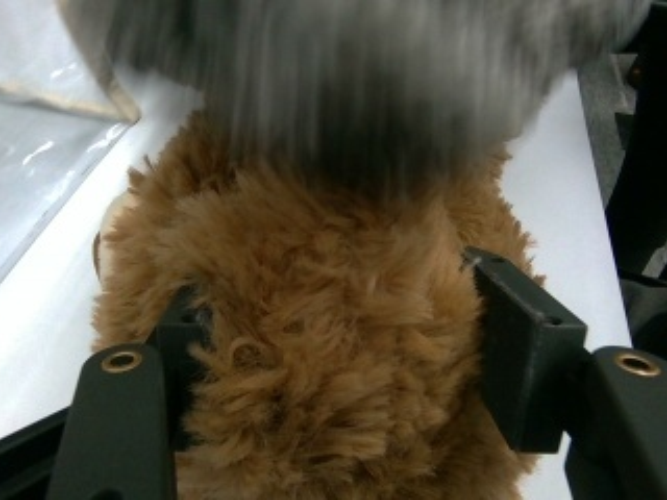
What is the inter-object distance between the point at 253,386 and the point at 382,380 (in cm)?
2.2

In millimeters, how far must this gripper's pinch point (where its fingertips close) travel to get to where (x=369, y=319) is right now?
35

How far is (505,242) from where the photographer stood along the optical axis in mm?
120

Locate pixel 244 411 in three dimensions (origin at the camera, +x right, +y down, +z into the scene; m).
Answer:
(-0.014, 0.026, 0.073)

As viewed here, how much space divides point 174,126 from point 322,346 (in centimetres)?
24.5

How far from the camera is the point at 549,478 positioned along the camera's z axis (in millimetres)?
173

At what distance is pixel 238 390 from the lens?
0.072 m

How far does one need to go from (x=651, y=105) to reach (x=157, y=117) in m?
0.369

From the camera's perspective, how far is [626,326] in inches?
8.25

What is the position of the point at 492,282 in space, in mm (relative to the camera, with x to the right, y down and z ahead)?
(30, 6, 88)

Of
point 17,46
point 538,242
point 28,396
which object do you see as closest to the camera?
point 28,396

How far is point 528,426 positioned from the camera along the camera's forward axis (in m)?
0.075

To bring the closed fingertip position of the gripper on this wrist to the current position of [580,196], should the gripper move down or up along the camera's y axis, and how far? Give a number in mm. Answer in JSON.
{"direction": "up", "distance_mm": 37}

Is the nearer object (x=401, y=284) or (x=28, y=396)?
(x=401, y=284)

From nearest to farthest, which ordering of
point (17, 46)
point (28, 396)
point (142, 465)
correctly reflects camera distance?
point (142, 465) → point (28, 396) → point (17, 46)

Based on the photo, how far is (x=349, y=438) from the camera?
7.5 cm

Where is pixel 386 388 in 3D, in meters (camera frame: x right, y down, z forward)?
(0.009, 0.024, 0.079)

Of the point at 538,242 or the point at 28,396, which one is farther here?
the point at 538,242

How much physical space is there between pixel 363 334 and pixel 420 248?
0.75 inches

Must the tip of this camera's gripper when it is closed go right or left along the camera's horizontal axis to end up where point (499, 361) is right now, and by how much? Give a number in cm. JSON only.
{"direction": "right", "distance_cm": 2.6}

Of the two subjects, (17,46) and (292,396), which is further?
(17,46)

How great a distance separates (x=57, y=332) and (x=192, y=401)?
16.1 centimetres

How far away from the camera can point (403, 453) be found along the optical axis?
0.080 metres

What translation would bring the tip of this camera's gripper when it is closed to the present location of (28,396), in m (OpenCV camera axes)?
(-0.131, 0.054, 0.067)

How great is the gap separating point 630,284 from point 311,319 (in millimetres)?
363

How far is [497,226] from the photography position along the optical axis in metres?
0.122

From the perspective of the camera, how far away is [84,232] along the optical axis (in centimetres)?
23.0
